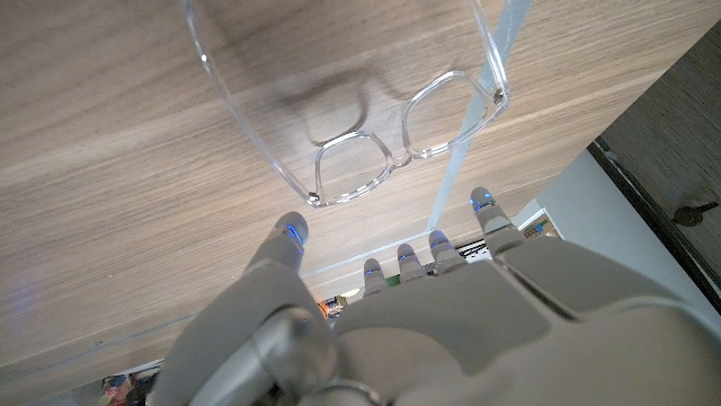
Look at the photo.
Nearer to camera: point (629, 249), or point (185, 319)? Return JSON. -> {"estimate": "point (185, 319)"}
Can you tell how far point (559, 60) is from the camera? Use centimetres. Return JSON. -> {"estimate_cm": 19.2}
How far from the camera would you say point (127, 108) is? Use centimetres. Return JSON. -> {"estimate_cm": 13.1}
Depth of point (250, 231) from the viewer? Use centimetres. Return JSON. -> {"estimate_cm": 27.3}
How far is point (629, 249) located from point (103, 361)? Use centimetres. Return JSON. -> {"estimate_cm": 208.9}
